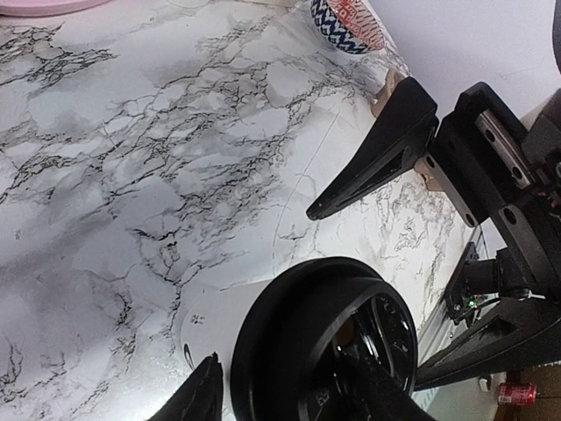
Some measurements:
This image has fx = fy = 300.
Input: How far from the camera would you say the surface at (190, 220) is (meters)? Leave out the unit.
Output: 0.192
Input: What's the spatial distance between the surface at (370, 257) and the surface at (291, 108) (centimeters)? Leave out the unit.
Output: 17.2
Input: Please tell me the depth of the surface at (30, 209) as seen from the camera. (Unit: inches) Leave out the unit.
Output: 5.0
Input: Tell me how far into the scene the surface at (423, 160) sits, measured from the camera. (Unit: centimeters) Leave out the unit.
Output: 16.1
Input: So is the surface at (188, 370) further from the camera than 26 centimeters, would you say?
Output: No
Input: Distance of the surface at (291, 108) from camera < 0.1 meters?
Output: No
